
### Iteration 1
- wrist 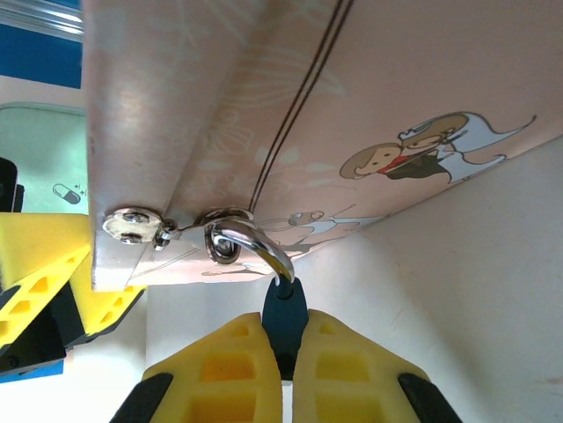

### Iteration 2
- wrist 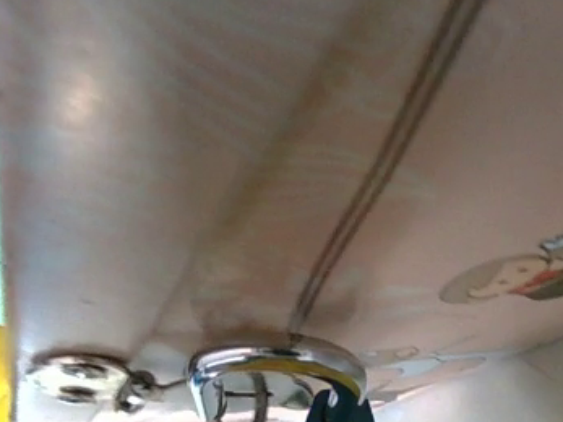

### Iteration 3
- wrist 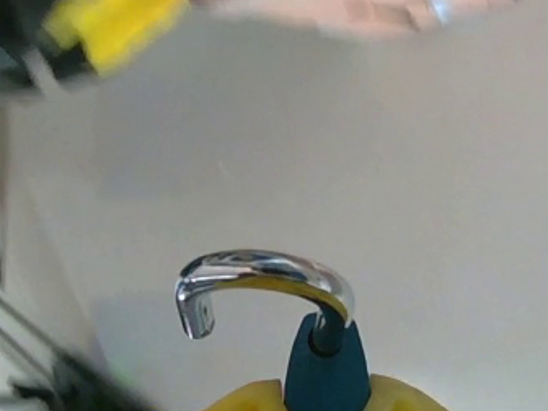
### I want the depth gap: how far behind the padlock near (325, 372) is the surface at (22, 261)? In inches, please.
21.2

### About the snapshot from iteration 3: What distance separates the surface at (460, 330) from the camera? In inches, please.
9.6

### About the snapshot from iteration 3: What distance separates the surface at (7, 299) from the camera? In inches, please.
26.3

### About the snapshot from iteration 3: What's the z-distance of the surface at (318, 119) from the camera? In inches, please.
11.9

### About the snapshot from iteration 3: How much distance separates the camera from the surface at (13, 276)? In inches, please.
25.5

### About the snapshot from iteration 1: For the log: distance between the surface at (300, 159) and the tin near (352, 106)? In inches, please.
0.7

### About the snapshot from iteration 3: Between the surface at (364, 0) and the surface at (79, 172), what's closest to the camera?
surface at (364, 0)

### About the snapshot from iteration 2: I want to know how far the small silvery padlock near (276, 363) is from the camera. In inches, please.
3.2

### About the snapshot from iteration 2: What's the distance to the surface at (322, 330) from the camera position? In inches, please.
3.2

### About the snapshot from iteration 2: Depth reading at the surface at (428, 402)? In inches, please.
5.4

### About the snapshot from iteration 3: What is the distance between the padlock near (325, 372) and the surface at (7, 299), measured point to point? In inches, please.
25.3

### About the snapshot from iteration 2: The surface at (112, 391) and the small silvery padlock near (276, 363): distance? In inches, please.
1.3

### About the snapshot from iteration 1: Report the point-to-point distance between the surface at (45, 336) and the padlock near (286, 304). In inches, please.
6.9

